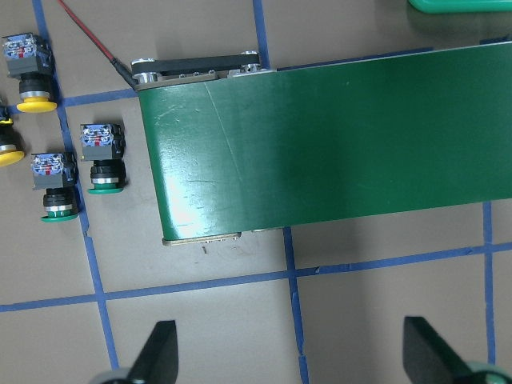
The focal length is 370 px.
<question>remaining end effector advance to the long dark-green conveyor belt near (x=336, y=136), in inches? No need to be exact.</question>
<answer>approx. 8in</answer>
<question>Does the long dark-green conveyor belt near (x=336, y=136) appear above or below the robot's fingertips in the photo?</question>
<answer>above</answer>
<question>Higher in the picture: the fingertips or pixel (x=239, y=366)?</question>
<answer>the fingertips</answer>
